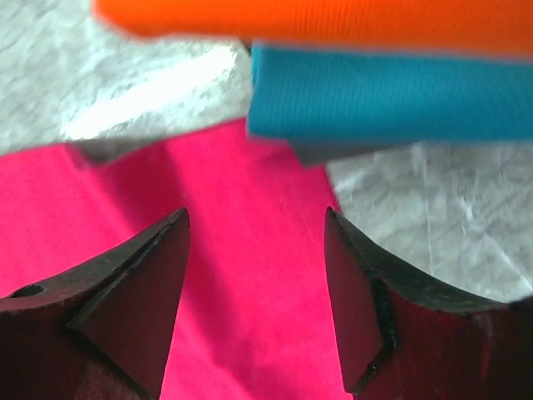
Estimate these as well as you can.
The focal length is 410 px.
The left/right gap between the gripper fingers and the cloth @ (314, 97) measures 1.4 centimeters right.
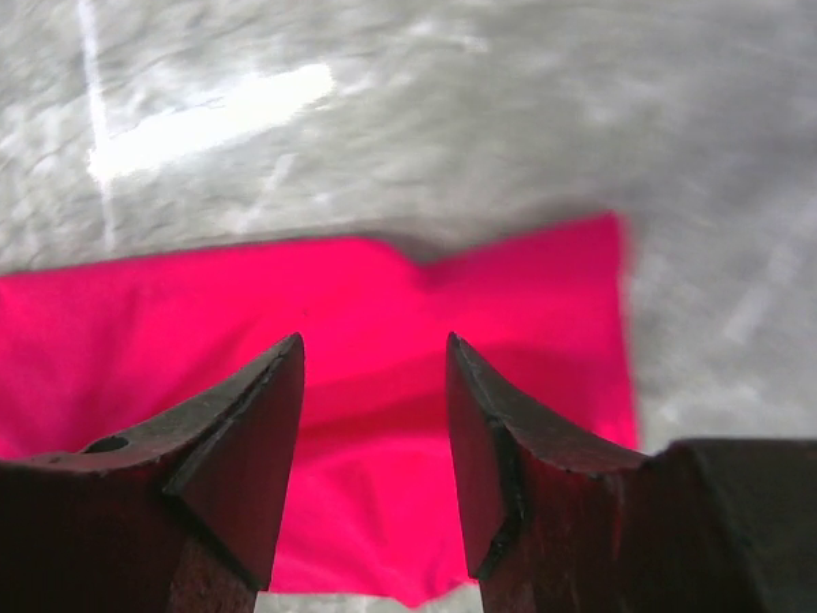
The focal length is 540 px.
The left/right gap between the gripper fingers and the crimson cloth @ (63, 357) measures 15.6 centimeters left.
